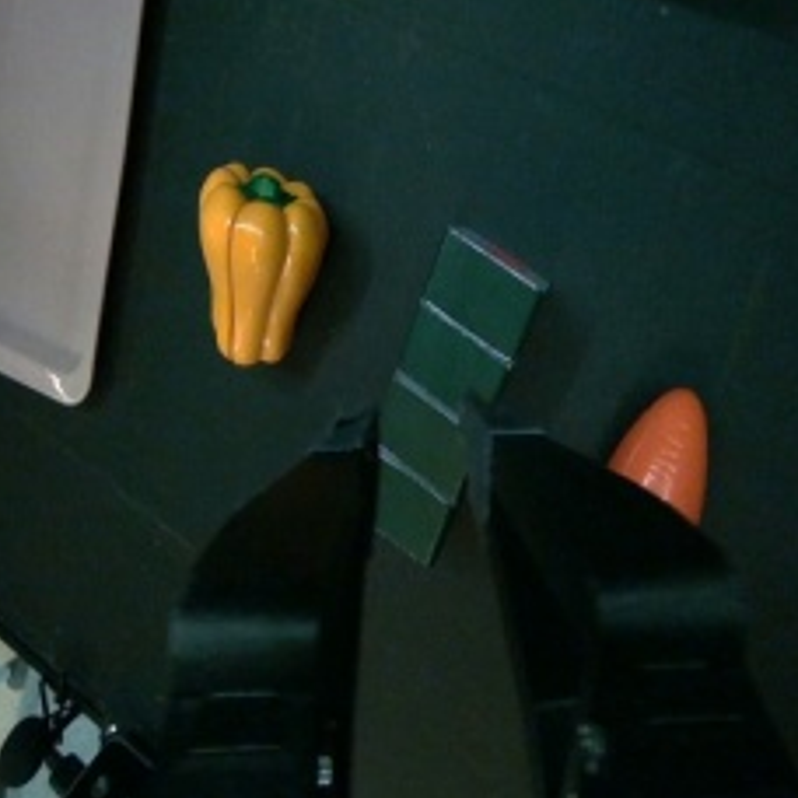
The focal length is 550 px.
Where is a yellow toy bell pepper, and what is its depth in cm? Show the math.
Pixel: (264, 236)
Endpoints: (208, 264), (320, 264)
Size in pixels = 320 − 208 = 112 px
Real size ≈ 4.3 cm
Distance from the camera = focal length × real size ÷ size in pixels = 550 × 4.3 ÷ 112 = 21.1 cm
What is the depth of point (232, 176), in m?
0.212
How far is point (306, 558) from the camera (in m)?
0.079
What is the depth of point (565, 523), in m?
0.084
